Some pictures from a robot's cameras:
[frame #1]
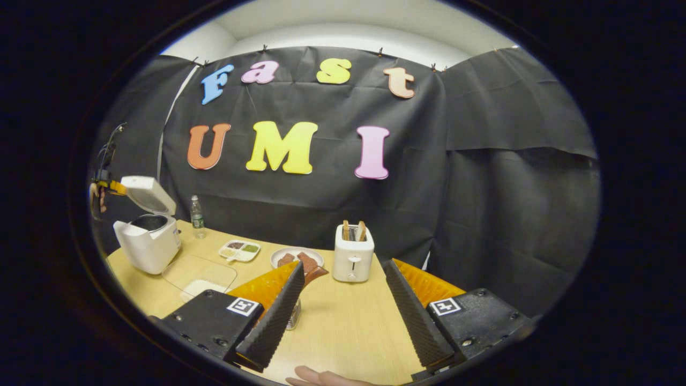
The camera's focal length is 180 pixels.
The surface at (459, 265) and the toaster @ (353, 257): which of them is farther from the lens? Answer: surface at (459, 265)
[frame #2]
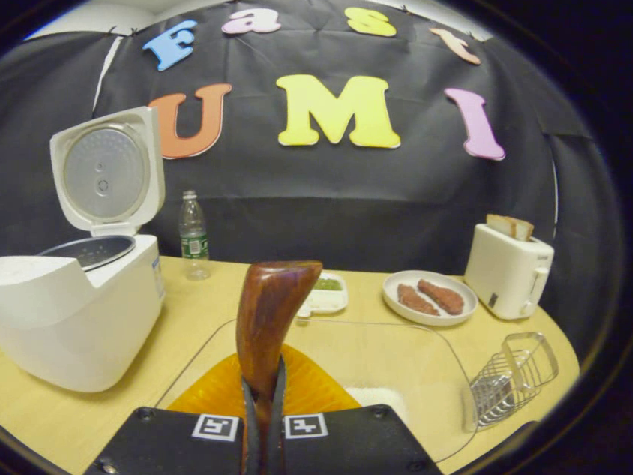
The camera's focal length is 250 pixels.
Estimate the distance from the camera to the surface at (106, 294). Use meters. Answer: 0.158
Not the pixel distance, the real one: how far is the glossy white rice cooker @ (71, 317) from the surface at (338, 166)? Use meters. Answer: 0.673
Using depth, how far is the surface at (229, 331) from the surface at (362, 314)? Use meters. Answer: 0.236
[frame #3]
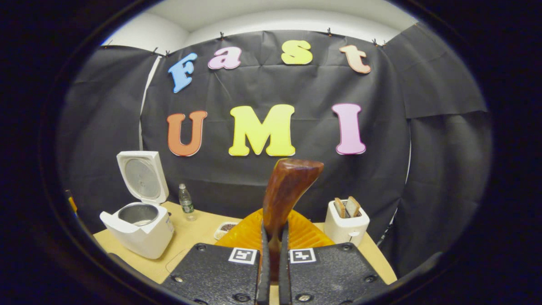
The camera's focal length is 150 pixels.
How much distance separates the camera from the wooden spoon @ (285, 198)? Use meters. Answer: 0.093
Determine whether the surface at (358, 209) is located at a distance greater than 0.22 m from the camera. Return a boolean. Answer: True
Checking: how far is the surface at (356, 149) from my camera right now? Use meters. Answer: 0.657
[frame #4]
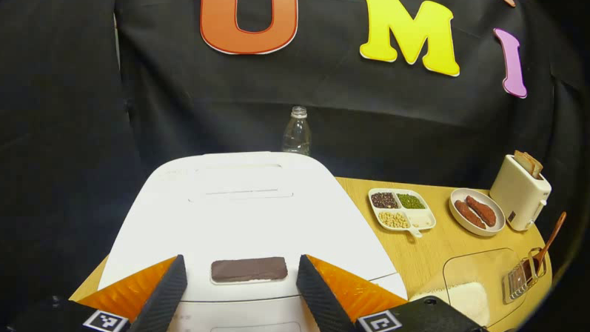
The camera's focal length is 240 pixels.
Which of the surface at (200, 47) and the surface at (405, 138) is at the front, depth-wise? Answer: surface at (200, 47)
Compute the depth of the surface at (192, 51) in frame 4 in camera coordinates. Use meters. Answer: 0.521
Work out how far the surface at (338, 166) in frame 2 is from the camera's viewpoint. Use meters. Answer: 0.647
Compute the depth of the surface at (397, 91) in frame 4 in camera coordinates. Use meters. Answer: 0.594
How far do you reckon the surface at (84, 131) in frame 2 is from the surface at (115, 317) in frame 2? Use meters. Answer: 0.366
